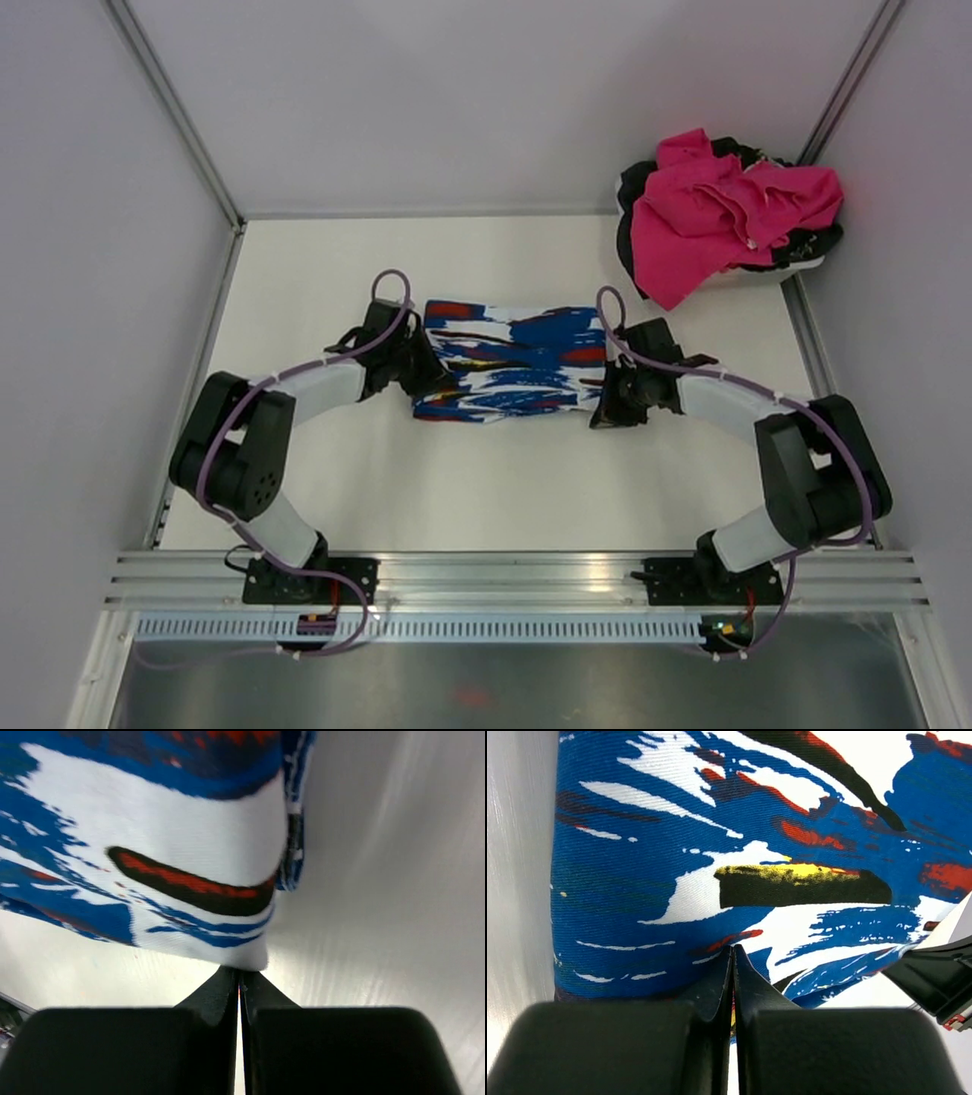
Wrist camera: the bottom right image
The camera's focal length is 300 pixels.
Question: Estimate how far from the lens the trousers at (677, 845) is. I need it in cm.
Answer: 10.6 centimetres

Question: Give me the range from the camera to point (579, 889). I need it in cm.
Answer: 9.7 centimetres

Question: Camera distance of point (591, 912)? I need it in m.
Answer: 0.101 metres

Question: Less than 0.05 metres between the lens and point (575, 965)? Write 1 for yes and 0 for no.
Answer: 0

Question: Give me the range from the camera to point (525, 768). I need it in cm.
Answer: 10.0 centimetres

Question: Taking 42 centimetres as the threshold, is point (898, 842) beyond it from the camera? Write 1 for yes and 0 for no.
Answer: 0

